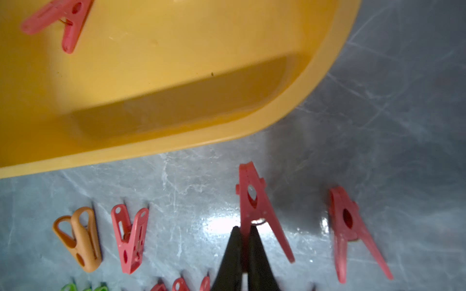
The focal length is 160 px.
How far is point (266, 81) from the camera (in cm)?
11.3
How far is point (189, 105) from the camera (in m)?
0.128
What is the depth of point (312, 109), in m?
0.110
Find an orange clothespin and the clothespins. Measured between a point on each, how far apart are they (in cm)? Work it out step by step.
Orange clothespin: at (78, 239), depth ≈ 15.0 cm
Clothespins: at (128, 259), depth ≈ 14.1 cm
Difference in the image plane ≈ 5.4 cm
Depth difference = 15.0 − 14.1 = 0.9 cm
Straight-line distance = √(difference in the image plane² + depth difference²) = √(5.4² + 0.9²) = 5.5 cm
